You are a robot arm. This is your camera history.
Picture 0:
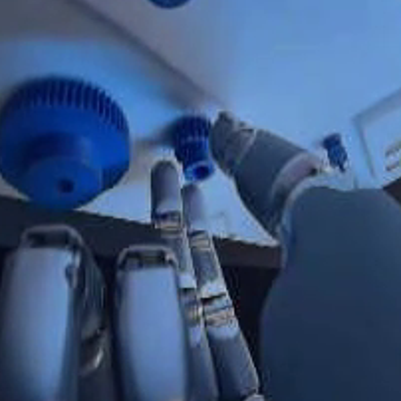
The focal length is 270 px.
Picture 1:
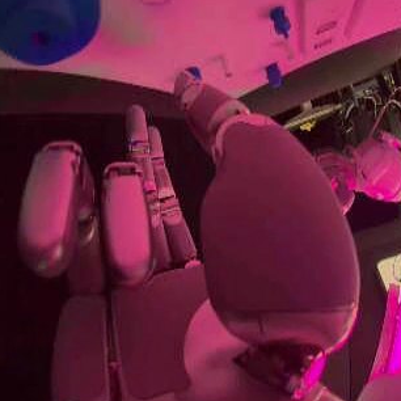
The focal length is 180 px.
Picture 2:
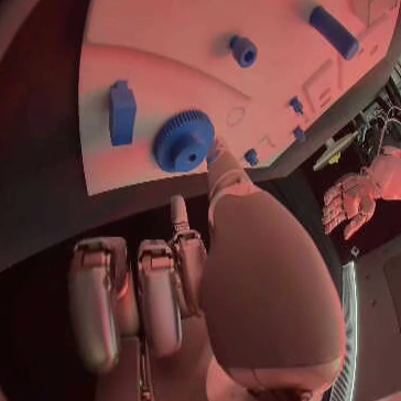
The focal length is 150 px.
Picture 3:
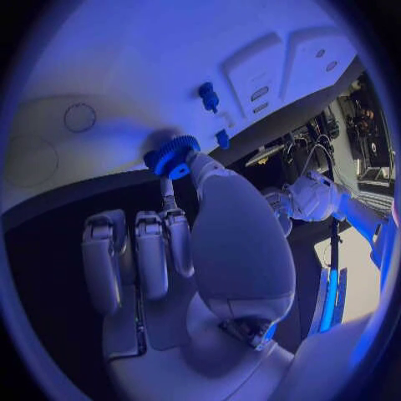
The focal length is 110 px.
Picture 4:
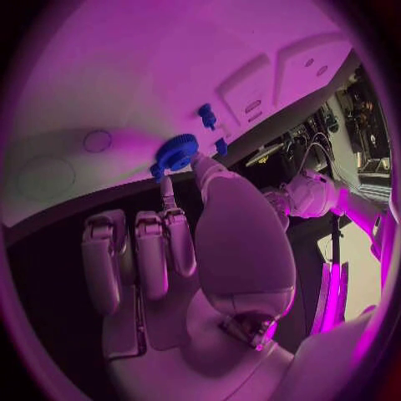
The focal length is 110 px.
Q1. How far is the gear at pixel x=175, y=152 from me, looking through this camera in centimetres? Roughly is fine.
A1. 13 cm

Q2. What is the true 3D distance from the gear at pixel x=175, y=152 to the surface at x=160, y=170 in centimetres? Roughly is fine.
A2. 4 cm

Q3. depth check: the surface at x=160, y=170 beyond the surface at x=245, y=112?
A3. yes

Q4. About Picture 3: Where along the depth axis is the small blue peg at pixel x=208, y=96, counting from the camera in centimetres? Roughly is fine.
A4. 8 cm

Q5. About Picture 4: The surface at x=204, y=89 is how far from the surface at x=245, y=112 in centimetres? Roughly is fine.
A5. 8 cm

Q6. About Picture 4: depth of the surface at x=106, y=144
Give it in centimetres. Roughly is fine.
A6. 7 cm

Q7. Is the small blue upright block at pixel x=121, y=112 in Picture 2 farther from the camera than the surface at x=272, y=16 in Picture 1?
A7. no

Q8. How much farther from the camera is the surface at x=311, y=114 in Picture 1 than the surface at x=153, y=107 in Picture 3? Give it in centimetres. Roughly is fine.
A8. 119 cm

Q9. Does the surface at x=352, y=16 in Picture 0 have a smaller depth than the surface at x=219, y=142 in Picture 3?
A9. yes

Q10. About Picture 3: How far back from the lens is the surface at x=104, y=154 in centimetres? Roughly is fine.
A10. 9 cm

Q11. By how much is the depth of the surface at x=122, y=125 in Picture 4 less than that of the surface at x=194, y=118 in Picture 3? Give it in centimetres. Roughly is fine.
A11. 5 cm

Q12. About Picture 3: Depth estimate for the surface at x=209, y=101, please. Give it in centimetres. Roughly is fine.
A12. 8 cm

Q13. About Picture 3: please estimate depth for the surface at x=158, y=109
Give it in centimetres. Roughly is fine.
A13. 8 cm

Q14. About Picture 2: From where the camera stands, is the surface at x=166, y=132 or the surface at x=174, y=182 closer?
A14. the surface at x=166, y=132

